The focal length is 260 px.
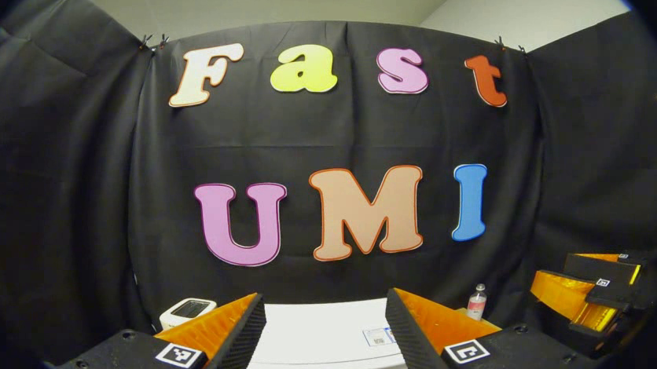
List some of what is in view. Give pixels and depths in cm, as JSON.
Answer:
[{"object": "small bottle", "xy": [476, 301], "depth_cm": 60.7}, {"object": "white microwave oven", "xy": [321, 363], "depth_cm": 29.8}]

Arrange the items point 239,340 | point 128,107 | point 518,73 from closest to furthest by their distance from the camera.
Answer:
point 239,340, point 128,107, point 518,73

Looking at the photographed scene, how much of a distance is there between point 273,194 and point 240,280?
0.331m

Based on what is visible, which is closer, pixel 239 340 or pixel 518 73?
pixel 239 340

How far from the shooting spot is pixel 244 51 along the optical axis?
761 millimetres

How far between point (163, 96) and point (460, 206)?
113.2 cm

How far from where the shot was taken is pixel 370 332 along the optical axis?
394mm

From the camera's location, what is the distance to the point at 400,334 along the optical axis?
0.320ft

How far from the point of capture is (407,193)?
743mm

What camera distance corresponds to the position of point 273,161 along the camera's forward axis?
0.737m

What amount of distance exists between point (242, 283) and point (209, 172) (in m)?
0.413

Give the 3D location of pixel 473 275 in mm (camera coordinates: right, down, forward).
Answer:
(524, 369, 741)

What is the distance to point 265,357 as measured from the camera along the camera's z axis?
307 millimetres

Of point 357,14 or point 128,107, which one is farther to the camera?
point 357,14

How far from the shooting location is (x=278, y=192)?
722mm

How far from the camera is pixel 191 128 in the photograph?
726 mm

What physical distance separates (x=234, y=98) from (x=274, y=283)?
2.242 feet

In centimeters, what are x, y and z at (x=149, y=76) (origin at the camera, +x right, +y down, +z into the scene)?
(-69.2, -48.0, 70.9)
